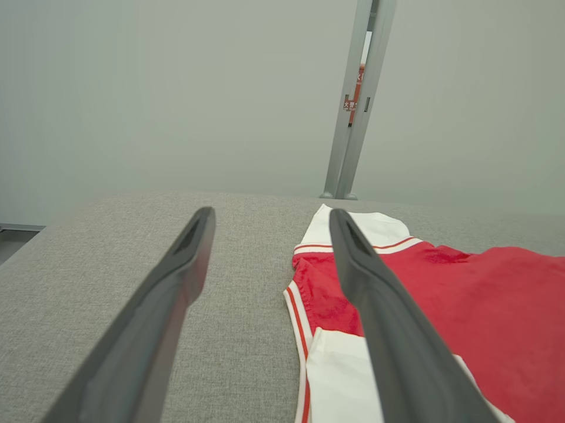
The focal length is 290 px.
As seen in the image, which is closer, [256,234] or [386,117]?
[256,234]

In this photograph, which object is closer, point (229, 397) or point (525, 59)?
point (229, 397)

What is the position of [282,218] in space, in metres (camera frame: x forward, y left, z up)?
(0.410, 0.000, -0.009)

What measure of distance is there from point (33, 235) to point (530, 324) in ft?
3.768

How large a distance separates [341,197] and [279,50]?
16.41 inches

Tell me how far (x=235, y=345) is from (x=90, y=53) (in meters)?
0.712

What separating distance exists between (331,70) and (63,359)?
2.278 ft

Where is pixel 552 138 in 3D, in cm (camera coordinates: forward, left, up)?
(79.1, -73.0, 19.8)

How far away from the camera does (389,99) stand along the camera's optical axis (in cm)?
70.7

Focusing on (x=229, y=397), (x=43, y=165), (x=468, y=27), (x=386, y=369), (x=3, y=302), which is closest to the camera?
(x=386, y=369)

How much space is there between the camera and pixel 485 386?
22.0 cm

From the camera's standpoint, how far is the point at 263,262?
1.049 ft

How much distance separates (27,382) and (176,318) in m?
0.221

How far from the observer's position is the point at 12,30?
558mm

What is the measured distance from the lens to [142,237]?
343mm

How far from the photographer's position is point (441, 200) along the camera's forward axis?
86.4cm

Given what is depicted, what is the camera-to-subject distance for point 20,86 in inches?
24.33

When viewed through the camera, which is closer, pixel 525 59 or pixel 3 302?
pixel 3 302

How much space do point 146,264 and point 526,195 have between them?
1.049 metres

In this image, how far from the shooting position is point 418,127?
0.747 meters

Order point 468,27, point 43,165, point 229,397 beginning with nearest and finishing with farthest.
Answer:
point 229,397
point 468,27
point 43,165

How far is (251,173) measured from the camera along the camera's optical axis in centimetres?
77.8

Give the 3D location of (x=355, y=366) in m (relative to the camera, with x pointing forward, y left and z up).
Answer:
(0.217, -0.054, -0.114)
